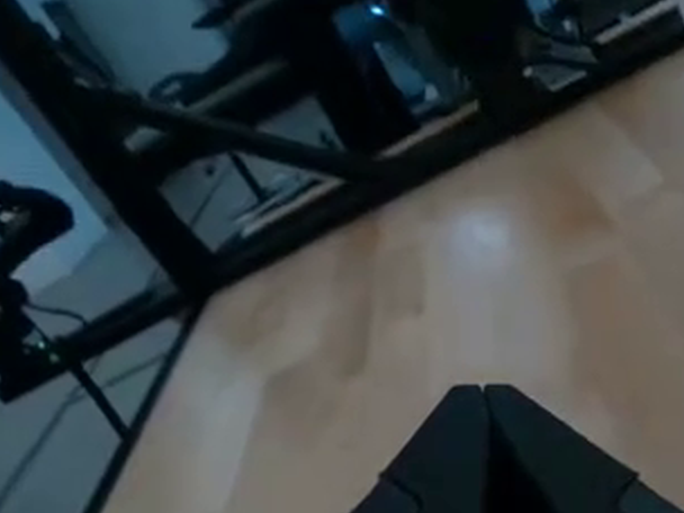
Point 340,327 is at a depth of 53 cm.
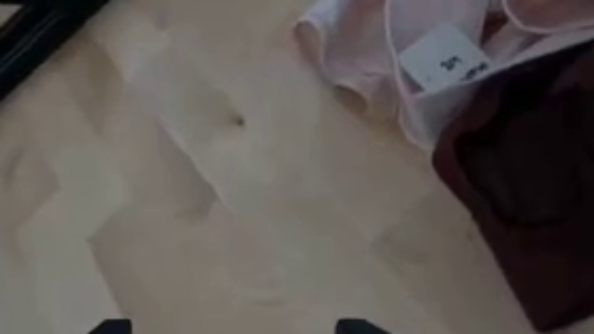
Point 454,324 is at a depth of 30 cm.
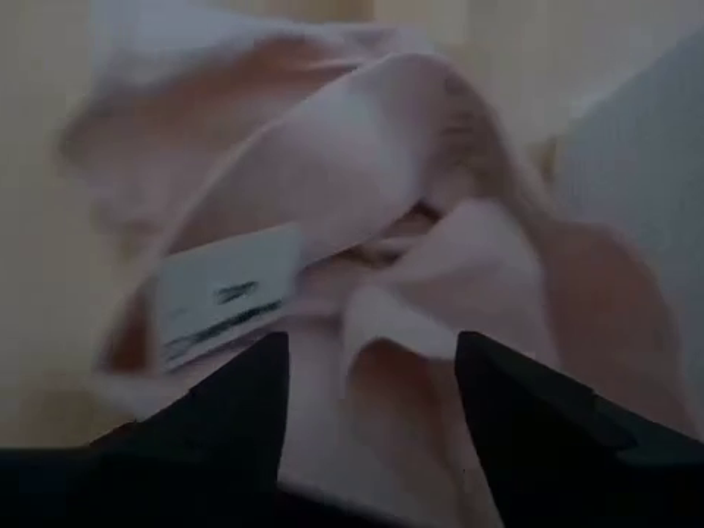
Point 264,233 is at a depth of 14 cm.
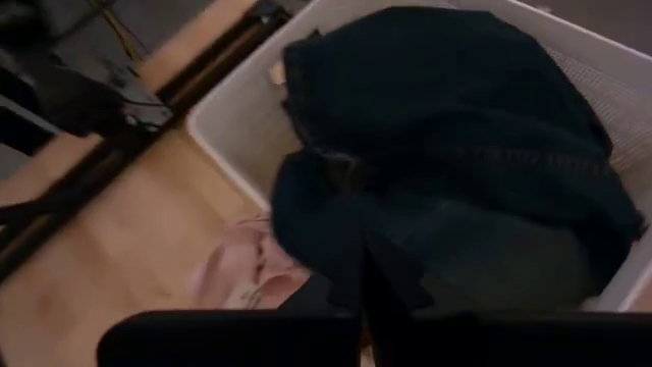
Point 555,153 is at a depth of 26 cm.
